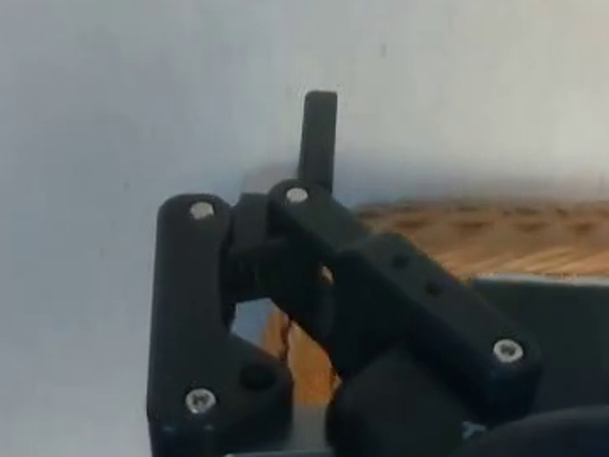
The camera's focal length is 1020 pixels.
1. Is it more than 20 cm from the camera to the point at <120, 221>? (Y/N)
Y
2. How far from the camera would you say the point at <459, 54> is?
about 36.0 cm
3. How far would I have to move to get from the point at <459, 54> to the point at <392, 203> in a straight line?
about 6.8 cm
